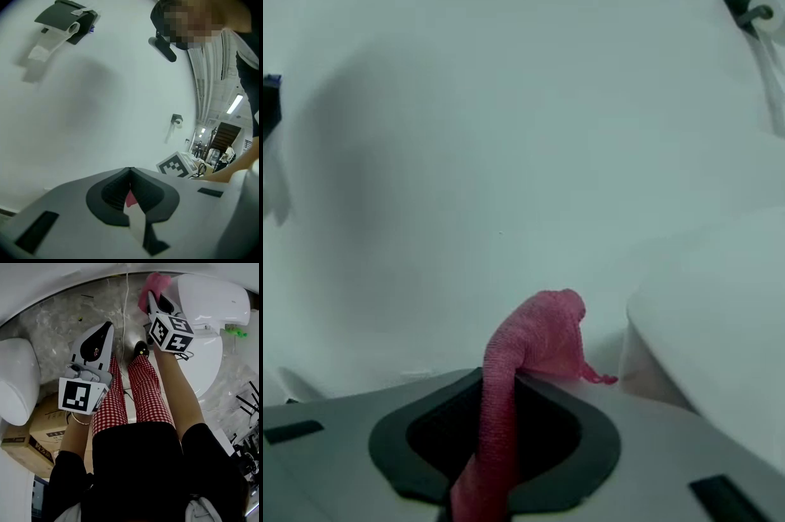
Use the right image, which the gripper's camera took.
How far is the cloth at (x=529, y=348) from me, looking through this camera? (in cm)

10.2 centimetres.

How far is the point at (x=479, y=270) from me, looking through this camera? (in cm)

27.8 centimetres.

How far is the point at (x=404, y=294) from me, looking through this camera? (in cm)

28.4 centimetres.

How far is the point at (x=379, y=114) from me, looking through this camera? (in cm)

18.7 centimetres.

